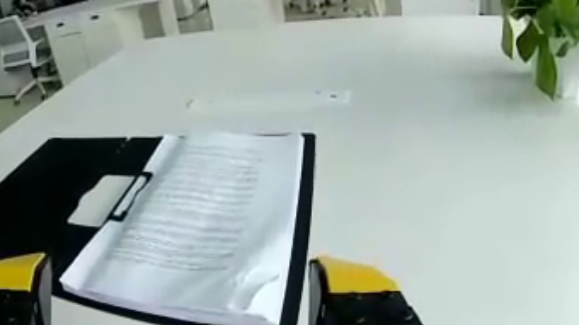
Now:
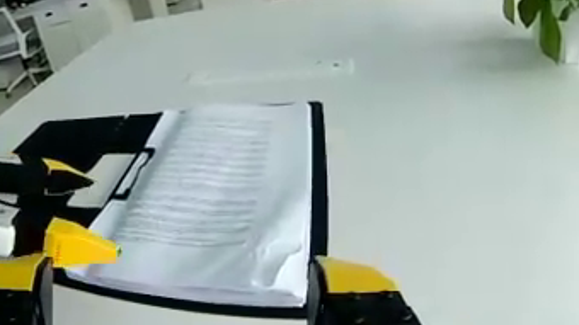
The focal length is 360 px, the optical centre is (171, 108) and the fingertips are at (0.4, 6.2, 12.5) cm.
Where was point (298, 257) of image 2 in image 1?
[275, 285]
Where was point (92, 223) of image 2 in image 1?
[90, 242]
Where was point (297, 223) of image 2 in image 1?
[277, 253]
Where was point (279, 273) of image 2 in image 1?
[255, 299]
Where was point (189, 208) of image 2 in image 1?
[180, 233]
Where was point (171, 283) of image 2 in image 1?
[159, 302]
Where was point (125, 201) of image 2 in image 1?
[121, 223]
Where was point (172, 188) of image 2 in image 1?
[166, 212]
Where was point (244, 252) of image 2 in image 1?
[226, 278]
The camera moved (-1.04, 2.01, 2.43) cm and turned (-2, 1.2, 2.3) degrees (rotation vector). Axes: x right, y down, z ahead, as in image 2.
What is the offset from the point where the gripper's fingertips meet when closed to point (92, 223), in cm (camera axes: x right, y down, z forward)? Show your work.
In image 1: (90, 242)
Lens distortion: small
Without the rotation = (90, 242) rotated by (2, -1.2, -2.3) degrees = (88, 232)
Parallax in y = 232 - 223 = 9 px, too small to triangulate
Estimated depth ~ 35.5 cm
Right of the camera ~ -8.2 cm
Down from the camera ~ 12.0 cm
From the fingertips = (right, down, depth) - fingertips = (-8.2, 12.0, 35.5) - (0.4, 6.2, 12.5) = (-8.6, 5.8, 23.0) cm
Between the fingers? no
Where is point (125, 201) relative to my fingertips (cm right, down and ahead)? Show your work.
In image 1: (121, 223)
Lens distortion: too large to triangulate
Estimated depth ~ 37.6 cm
Right of the camera ~ -5.0 cm
Down from the camera ~ 10.0 cm
From the fingertips = (right, down, depth) - fingertips = (-5.0, 10.0, 37.6) - (0.4, 6.2, 12.5) = (-5.4, 3.8, 25.1) cm
Between the fingers? no
